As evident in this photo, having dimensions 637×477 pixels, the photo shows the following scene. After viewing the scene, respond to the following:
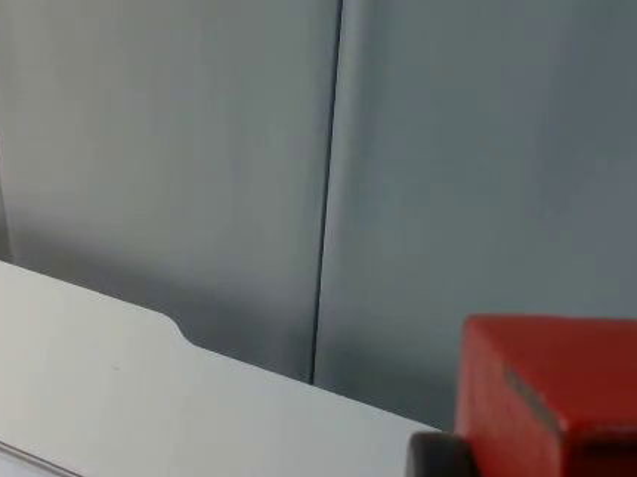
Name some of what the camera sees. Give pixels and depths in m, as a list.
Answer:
- red cube (631, 443): 0.074 m

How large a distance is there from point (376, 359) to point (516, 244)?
204mm

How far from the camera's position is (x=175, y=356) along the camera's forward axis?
2.867 ft

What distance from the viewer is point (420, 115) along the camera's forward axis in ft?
2.445

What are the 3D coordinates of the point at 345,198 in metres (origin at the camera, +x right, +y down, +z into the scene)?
(0.024, -0.036, 0.818)

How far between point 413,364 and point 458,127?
0.254 meters

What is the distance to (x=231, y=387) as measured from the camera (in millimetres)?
841

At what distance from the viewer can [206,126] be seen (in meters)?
0.852

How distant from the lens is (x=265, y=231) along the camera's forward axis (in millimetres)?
877

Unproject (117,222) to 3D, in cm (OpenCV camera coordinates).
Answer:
(-21.6, -1.7, 96.8)

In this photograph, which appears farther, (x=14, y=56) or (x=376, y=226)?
(x=14, y=56)

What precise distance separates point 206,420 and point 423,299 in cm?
22.6

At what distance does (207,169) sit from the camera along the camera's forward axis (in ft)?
2.870

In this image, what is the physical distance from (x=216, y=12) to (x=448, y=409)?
1.421ft

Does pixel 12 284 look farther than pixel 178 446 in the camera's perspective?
Yes

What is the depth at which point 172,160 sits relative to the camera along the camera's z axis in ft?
2.922

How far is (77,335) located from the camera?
893 mm

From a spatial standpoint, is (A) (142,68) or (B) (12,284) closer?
(A) (142,68)
